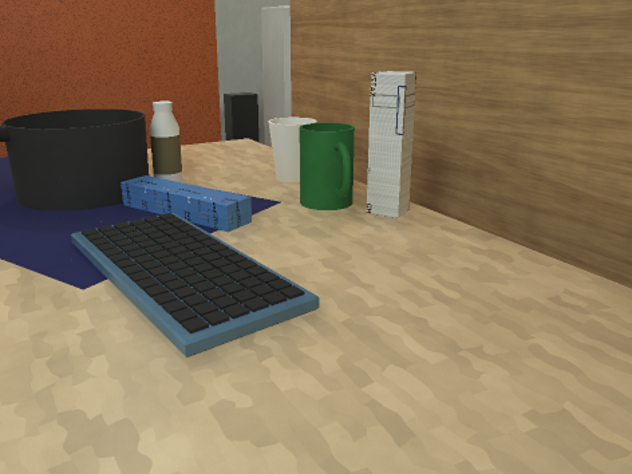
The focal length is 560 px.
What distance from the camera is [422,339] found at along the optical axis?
456mm

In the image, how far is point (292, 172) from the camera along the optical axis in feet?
2.954

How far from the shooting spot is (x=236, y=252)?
0.580 metres

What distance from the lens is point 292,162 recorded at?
35.16 inches

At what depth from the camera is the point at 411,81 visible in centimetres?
69.4

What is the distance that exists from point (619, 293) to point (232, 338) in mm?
363

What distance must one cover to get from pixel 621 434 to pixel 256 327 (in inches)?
10.34

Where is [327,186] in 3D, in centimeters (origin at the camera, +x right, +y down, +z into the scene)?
(1.5, -6.9, 75.7)

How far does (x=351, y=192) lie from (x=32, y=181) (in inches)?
17.38

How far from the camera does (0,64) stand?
1146 mm

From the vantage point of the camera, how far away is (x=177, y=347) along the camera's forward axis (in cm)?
43.4

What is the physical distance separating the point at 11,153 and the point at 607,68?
2.532 feet

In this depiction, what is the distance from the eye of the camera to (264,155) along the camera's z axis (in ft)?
3.594

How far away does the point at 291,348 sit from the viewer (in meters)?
0.441

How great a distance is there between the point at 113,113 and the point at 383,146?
470 millimetres

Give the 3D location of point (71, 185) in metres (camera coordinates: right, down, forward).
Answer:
(-0.335, -0.071, 0.750)

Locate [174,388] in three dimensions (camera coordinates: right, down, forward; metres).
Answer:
(-0.099, 0.106, 0.391)

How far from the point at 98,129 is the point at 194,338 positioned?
1.426ft
